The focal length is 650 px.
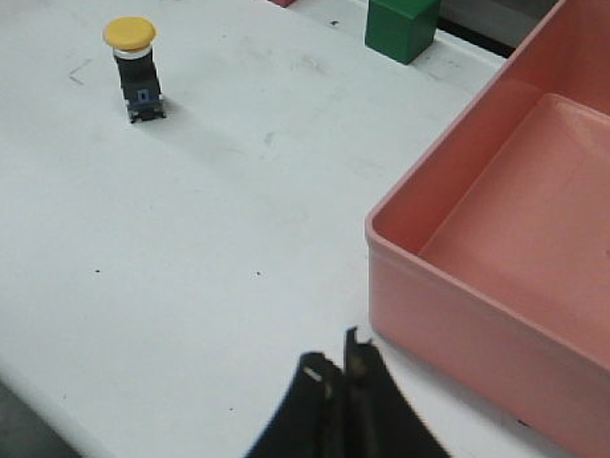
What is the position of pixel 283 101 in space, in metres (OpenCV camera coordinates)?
(-0.019, -0.111, 0.568)

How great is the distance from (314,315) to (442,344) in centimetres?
9.3

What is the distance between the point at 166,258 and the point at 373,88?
244 mm

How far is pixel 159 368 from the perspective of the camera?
412 mm

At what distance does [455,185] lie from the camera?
46.2 centimetres

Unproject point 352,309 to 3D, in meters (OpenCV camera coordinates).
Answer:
(0.032, 0.054, 0.438)

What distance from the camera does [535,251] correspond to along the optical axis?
0.466 metres

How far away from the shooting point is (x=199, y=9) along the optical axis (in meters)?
0.647

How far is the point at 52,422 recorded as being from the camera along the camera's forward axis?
0.393 metres

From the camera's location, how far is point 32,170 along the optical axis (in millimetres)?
511

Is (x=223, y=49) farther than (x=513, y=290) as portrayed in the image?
Yes

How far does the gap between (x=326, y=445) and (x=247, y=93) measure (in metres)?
0.515

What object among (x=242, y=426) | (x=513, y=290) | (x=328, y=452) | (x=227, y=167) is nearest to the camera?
(x=328, y=452)

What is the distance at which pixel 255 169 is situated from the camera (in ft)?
1.701

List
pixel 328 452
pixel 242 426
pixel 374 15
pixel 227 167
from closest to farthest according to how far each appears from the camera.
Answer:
pixel 328 452 < pixel 242 426 < pixel 227 167 < pixel 374 15

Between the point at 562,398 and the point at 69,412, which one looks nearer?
the point at 562,398

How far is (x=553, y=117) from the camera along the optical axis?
55.1cm

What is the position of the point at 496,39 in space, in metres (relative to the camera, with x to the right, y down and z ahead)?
(0.177, -0.175, 0.597)

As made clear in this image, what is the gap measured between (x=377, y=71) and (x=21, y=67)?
1.034 feet

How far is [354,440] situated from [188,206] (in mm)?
418

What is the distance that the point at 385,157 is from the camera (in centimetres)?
52.8

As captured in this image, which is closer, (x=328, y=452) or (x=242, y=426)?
(x=328, y=452)

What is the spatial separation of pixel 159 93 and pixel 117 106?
49mm
